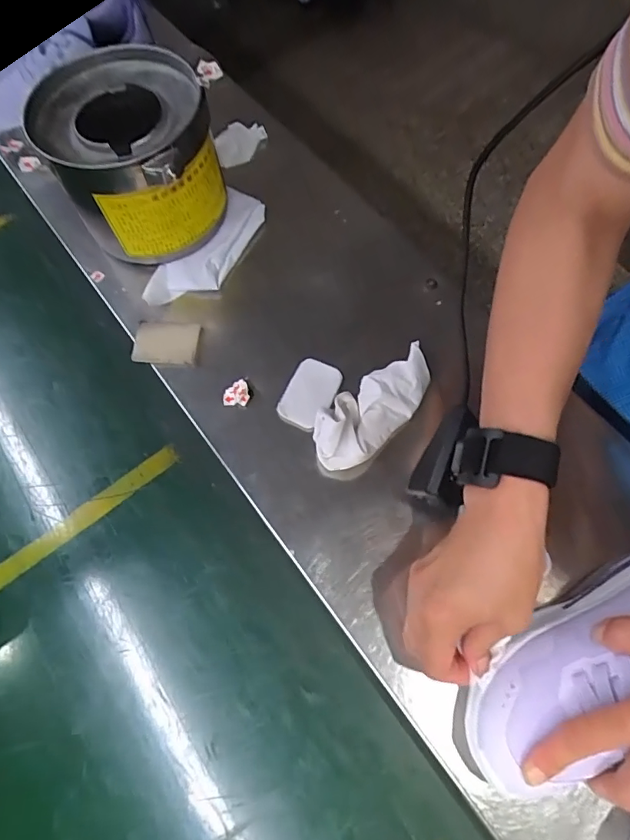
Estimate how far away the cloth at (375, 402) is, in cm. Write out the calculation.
Endpoints: (316, 454), (429, 375)
Real size ~ 11.0 cm
Size in the image = sqrt((429 - 316)**2 + (454 - 375)**2) = 138 px
Focal length ~ 490 px
Depth = focal length * real size / size in the image = 490 * 11.0 / 138 = 39.1 cm
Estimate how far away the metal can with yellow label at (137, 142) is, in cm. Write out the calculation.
Endpoints: (72, 59), (202, 246)
Real size ~ 20.4 cm
Size in the image = sqrt((202 - 72)**2 + (246 - 59)**2) = 228 px
Depth = focal length * real size / size in the image = 490 * 20.4 / 228 = 43.8 cm
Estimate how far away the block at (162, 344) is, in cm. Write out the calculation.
Endpoints: (133, 342), (198, 345)
Real size ~ 5.8 cm
Size in the image = sqrt((198 - 133)**2 + (345 - 342)**2) = 65 px
Depth = focal length * real size / size in the image = 490 * 5.8 / 65 = 43.7 cm
